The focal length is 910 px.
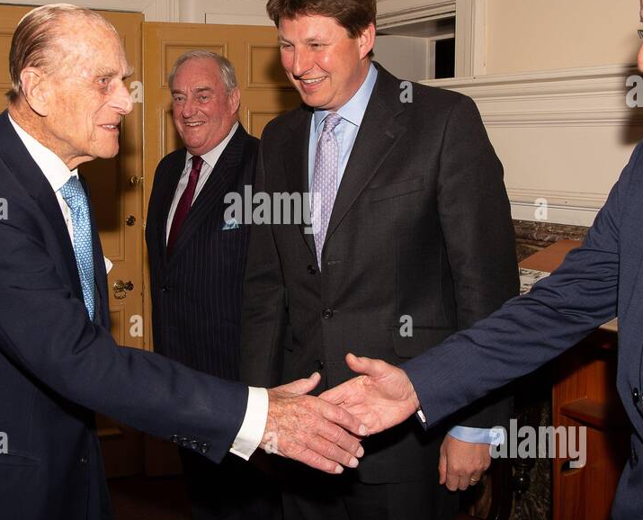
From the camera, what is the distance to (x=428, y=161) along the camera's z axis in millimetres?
2274

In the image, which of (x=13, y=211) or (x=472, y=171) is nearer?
(x=13, y=211)

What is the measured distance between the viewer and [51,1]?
475 cm

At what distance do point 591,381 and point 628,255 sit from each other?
1.24 m

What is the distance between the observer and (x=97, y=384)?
68.7 inches

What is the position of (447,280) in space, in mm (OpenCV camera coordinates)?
(323, 52, 2358)

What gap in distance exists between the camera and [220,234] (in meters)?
3.12

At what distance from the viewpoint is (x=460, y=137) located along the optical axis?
7.50 ft

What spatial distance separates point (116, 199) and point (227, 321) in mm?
2092

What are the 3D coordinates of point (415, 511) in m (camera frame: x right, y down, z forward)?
(0.23, 0.62, 2.27)

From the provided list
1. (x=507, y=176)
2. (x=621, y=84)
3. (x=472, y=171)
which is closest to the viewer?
(x=472, y=171)

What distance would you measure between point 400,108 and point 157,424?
1.06 metres

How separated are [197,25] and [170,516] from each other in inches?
102

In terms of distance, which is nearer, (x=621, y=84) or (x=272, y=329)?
(x=272, y=329)

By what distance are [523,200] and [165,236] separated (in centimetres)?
138

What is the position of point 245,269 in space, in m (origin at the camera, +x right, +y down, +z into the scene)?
(-0.23, 0.03, 2.73)

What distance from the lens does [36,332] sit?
1.69m

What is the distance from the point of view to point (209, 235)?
3127 mm

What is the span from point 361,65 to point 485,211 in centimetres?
53

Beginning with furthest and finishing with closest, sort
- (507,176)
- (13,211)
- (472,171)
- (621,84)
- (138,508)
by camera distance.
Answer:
(138,508) → (507,176) → (621,84) → (472,171) → (13,211)

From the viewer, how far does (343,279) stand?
89.7 inches

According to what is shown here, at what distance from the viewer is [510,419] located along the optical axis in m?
2.70

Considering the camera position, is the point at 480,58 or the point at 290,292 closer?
the point at 290,292
